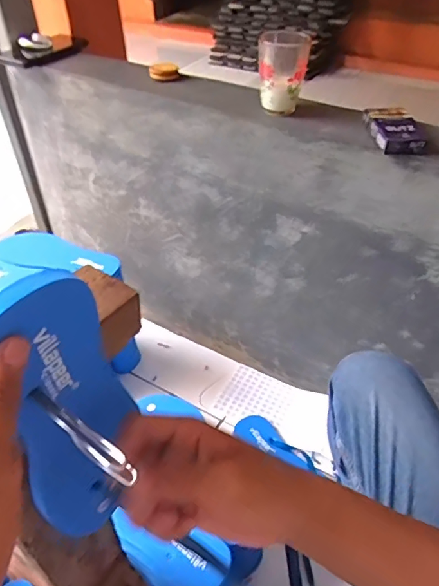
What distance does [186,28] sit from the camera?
2.290 metres

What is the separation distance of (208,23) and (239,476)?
2.402 metres

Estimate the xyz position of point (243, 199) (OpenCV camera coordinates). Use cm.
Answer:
(3.8, -14.6, 72.2)

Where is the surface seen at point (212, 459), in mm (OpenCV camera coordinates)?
(-4, 101, 282)

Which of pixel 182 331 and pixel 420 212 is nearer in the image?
pixel 420 212

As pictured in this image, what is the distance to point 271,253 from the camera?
0.755 m

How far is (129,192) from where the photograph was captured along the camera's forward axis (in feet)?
2.806

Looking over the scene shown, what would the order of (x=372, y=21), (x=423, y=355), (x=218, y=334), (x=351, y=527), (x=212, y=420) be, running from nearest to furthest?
(x=351, y=527) < (x=423, y=355) < (x=212, y=420) < (x=218, y=334) < (x=372, y=21)

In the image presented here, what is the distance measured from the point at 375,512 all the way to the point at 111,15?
44.69 inches

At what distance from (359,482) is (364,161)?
0.377 meters

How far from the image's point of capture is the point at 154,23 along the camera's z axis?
2.369 meters

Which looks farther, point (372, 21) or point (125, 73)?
point (372, 21)

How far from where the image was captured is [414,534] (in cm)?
31.3

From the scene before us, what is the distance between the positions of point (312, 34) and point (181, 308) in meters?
1.454

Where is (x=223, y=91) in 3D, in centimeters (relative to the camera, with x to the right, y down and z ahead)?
(0.6, -30.9, 70.7)

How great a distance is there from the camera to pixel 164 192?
805mm

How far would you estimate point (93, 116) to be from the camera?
0.790m

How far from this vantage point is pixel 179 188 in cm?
77.6

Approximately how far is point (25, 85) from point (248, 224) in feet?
1.565

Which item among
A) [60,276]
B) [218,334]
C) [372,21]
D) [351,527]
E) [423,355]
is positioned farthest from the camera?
[372,21]

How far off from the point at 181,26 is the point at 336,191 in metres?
2.092

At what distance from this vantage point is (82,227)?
99.8 cm

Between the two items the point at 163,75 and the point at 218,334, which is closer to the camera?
the point at 163,75
